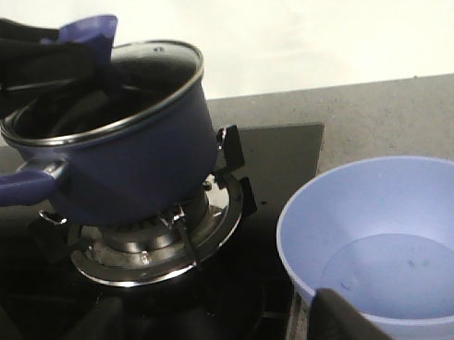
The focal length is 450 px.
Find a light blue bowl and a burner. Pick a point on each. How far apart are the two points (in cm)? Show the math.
Light blue bowl: pixel (404, 235), depth ≈ 34.2 cm
Burner: pixel (153, 249), depth ≈ 40.4 cm
Difference in the image plane ≈ 19.8 cm
Depth difference = 40.4 − 34.2 = 6.2 cm
Total distance = √(difference in the image plane² + depth difference²) = √(19.8² + 6.2²) = 20.7 cm
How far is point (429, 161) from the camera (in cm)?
32.0
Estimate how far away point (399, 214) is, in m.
0.343
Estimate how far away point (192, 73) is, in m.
0.353
